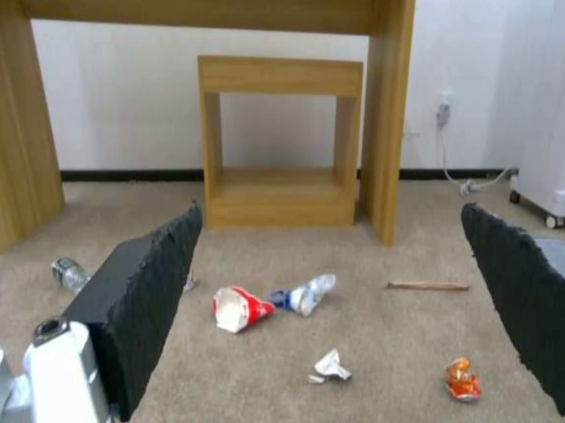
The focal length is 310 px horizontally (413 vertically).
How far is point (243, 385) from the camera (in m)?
0.661
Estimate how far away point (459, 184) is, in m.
1.755
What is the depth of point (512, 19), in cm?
164.0
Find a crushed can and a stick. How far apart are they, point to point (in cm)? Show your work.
Crushed can: pixel (238, 309), depth ≈ 78.5 cm
Stick: pixel (393, 284), depth ≈ 96.1 cm
Offset in the image plane ≈ 43.8 cm
Depth offset = 96.1 − 78.5 = 17.6 cm
Total distance = √(offset in the image plane² + depth offset²) = √(43.8² + 17.6²) = 47.2 cm
